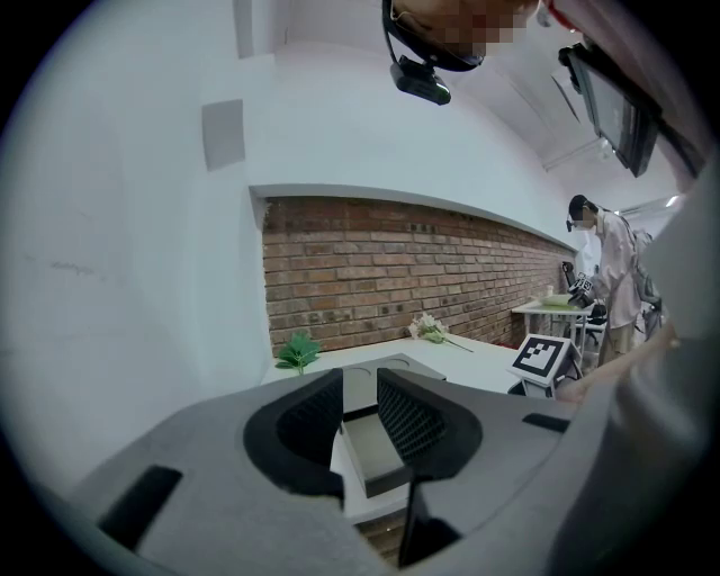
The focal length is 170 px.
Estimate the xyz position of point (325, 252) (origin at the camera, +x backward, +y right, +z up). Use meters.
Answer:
(-0.714, -0.147, 0.148)

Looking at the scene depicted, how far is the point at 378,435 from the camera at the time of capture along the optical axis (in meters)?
0.231

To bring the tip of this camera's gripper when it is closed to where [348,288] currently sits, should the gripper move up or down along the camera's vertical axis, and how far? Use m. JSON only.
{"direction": "up", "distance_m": 0.046}

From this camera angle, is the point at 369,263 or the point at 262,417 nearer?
the point at 262,417

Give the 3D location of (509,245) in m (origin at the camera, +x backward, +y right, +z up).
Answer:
(-1.114, 1.230, 0.339)

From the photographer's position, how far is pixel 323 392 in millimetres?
83

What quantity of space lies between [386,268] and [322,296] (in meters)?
0.323

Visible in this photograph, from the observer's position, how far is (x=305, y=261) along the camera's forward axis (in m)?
0.688

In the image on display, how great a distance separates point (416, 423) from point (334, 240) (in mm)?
728

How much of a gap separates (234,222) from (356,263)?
1.619ft

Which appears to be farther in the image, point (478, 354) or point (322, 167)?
point (322, 167)

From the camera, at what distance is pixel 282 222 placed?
26.31 inches

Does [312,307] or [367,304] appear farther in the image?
[367,304]

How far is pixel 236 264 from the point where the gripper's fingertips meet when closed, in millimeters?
500

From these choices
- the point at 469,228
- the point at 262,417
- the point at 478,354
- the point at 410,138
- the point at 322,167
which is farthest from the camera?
the point at 469,228

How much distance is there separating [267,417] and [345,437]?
0.274 m

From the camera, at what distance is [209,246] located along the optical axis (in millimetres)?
402

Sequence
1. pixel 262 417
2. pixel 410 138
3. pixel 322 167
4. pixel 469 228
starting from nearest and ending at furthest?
pixel 262 417
pixel 322 167
pixel 410 138
pixel 469 228

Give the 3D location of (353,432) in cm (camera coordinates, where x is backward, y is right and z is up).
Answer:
(-24.0, -1.0, -25.3)

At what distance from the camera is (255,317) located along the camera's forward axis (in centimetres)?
53.4

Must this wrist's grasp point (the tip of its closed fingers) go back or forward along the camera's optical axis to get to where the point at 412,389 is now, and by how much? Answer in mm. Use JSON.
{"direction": "back", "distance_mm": 33}

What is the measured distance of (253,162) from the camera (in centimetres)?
48.8

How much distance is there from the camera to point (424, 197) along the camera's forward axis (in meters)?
0.720

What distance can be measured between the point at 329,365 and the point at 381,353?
0.205 metres

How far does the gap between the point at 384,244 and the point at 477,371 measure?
63.4cm

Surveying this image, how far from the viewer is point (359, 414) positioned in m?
0.253

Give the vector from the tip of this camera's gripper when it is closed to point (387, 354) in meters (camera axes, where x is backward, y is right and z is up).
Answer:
(-0.497, 0.096, -0.203)
